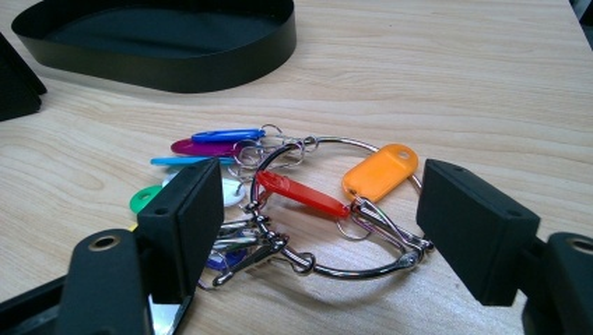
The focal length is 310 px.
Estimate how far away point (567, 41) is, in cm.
24.8
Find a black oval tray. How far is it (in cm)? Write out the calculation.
Position in the image: (182, 46)
Edges: (25, 46), (294, 46)
Size in the image = 294 - 25 = 269 px
Real size ≈ 24.4 cm
Depth = focal length * real size / size in the image = 310 * 24.4 / 269 = 28.1 cm
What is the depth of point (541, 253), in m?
0.06
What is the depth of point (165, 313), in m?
0.12
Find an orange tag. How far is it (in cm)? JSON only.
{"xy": [386, 169], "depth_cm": 15.8}
